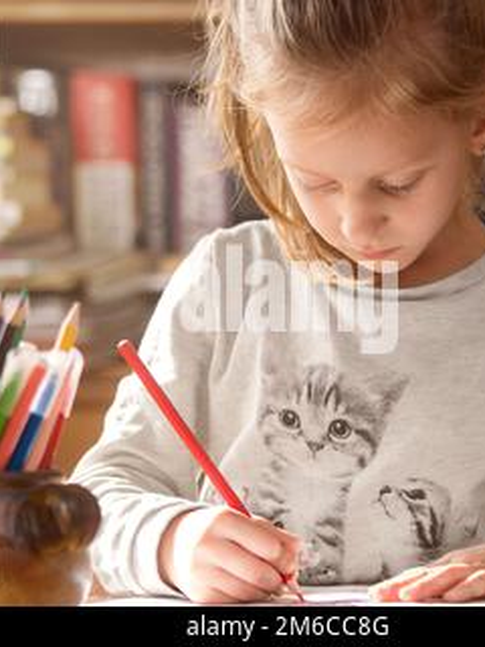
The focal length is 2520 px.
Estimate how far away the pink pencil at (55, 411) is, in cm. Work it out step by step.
Edges: (80, 351), (35, 470)
Real size across the view: about 5.9 cm
Size in pixels = sqrt((80 - 35)^2 + (470 - 351)^2) = 127 px
Depth = focal length * real size / size in pixels = 2520 * 5.9 / 127 = 117.1 cm
